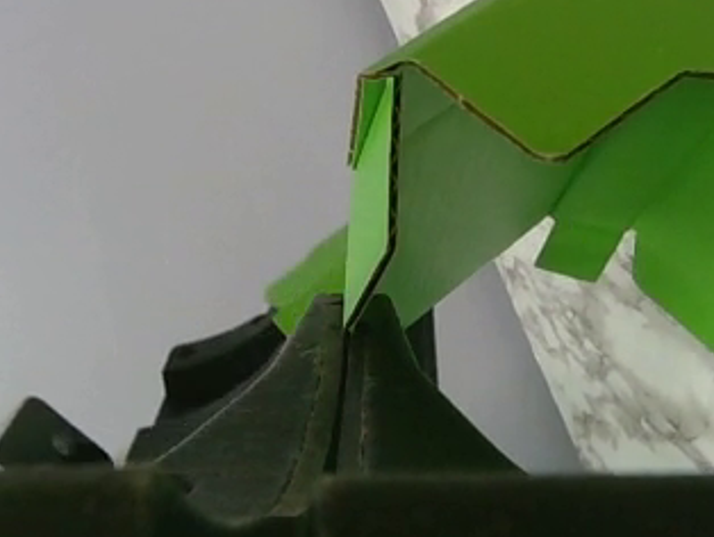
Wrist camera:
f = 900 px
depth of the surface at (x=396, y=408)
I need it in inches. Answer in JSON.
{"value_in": 3.8}
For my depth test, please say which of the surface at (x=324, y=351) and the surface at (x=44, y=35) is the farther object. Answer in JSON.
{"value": "surface at (x=44, y=35)"}
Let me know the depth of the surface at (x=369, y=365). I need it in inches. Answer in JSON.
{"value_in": 4.3}
